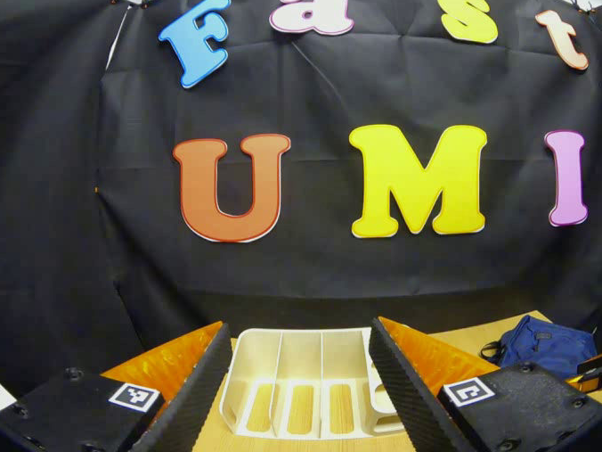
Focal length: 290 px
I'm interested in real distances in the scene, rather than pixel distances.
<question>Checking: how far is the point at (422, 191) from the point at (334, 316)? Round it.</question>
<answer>41 centimeters</answer>
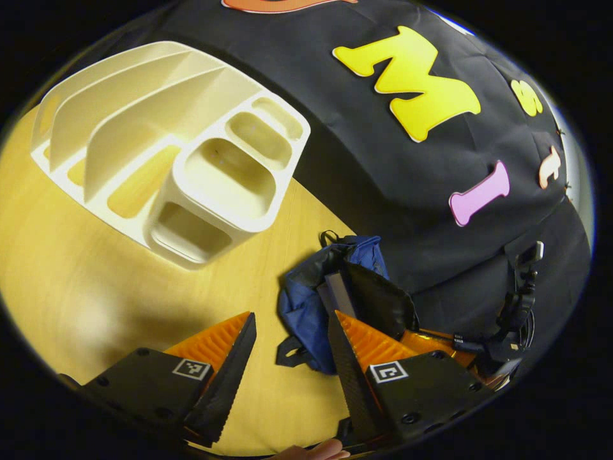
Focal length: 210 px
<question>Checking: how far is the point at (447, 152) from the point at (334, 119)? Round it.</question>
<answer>34 centimeters</answer>
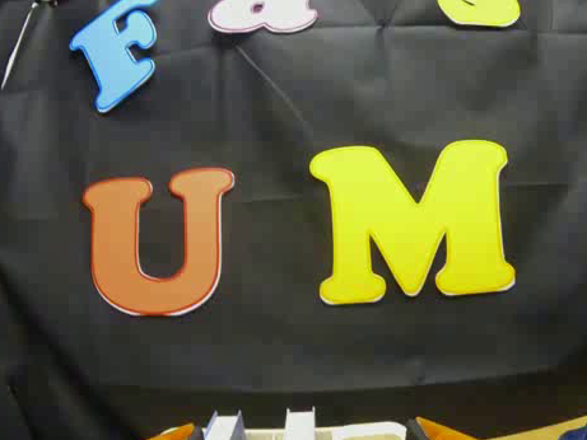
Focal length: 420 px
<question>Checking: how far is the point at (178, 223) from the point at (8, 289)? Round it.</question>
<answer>44 centimeters</answer>
